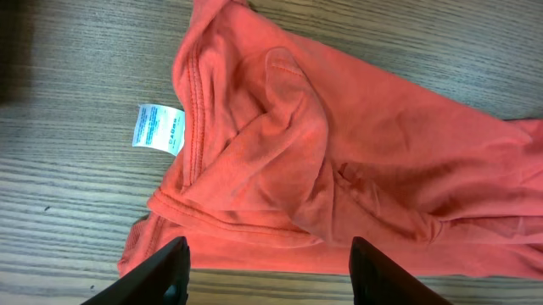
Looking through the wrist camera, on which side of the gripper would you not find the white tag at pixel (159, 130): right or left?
right
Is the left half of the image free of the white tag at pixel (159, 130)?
no
